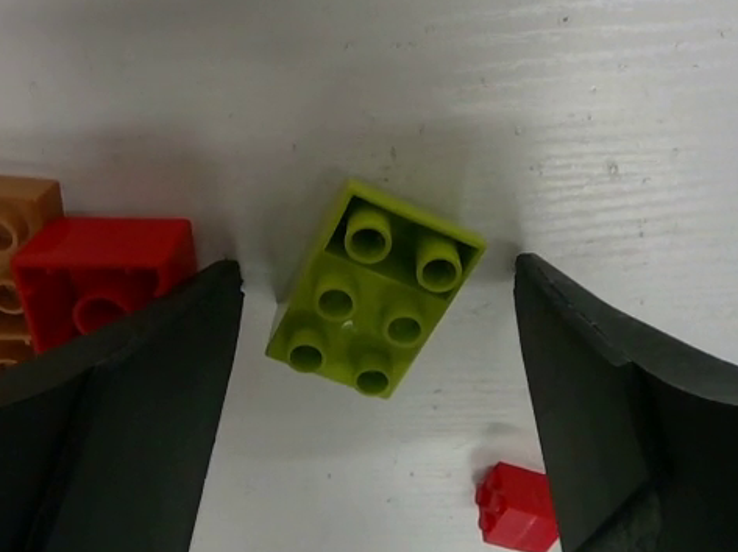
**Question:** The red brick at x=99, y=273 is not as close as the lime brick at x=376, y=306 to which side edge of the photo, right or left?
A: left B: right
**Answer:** B: right

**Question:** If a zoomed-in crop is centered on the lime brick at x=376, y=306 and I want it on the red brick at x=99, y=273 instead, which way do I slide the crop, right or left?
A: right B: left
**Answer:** B: left

